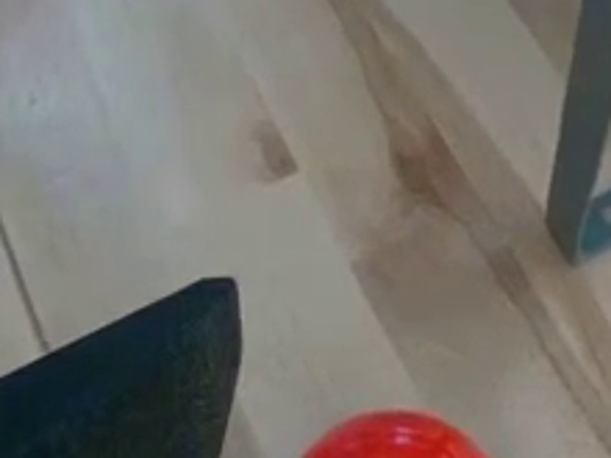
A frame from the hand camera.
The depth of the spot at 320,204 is 0.278 m.
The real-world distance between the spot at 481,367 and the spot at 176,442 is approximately 0.169 m.
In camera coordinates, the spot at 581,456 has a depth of 0.236 m.
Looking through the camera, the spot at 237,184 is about 0.285 m away.
